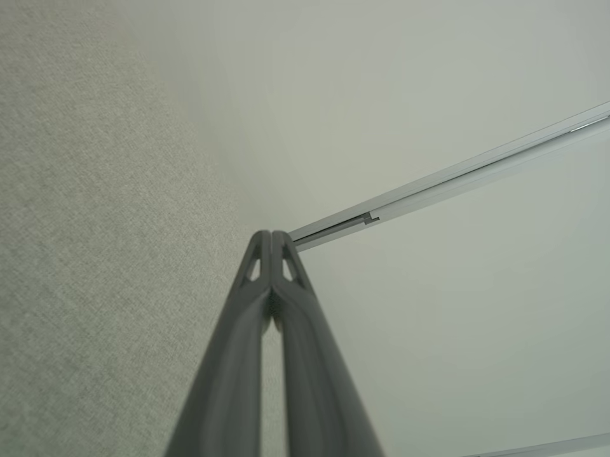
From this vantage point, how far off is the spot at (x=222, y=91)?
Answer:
I'd say 63.8 cm.
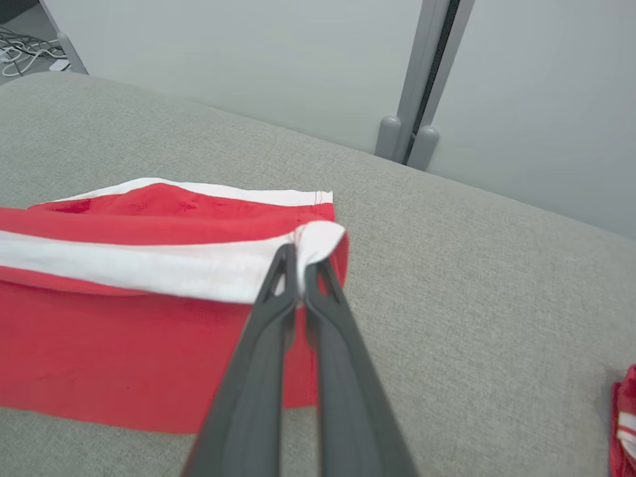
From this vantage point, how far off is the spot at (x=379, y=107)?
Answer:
I'd say 60.7 cm.
